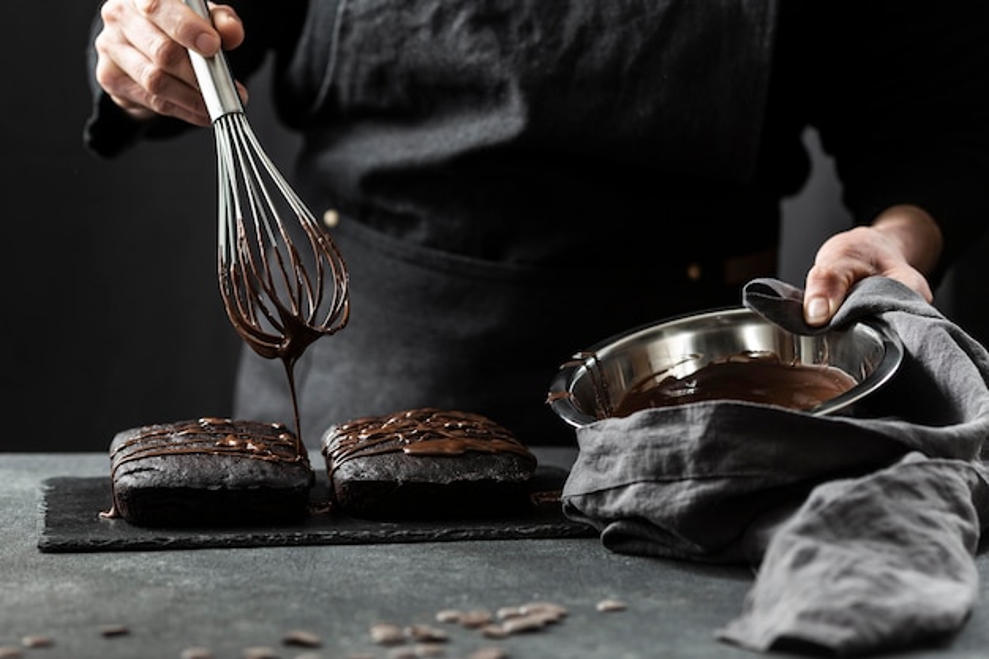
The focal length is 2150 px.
### Please tell me whether the slate serving board or the surface at (465, 41) is farther from the camera. Format: JSON
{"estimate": "surface at (465, 41)"}

### Is the chocolate brownie at (427, 465) nearer the camera than the surface at (877, 64), or is it the reverse? Format: JSON
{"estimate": "chocolate brownie at (427, 465)"}

### What's the camera's distance to the stainless steel bowl (m)? Format: JSON
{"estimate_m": 1.39}

### Looking at this photo, what's the depth of the surface at (673, 46) (m)? Format: JSON
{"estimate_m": 1.54}

